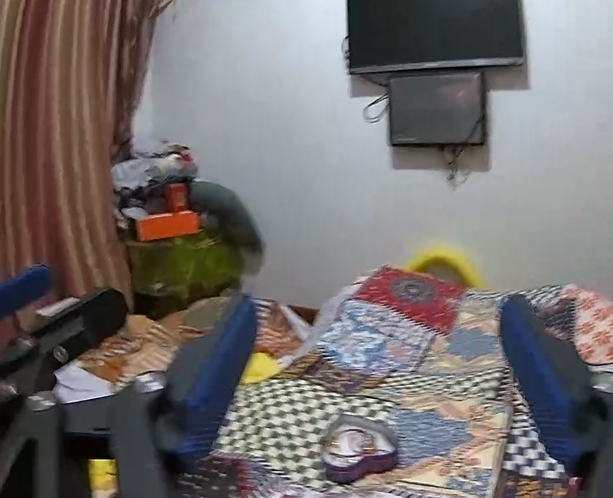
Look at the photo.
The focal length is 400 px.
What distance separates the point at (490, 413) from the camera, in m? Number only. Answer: 0.504
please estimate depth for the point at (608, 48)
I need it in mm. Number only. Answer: 1084
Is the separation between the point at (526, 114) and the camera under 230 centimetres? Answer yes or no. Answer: Yes.
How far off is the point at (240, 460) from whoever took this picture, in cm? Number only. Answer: 47.2
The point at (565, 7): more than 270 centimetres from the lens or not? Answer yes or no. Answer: No.
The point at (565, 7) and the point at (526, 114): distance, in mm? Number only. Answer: 486
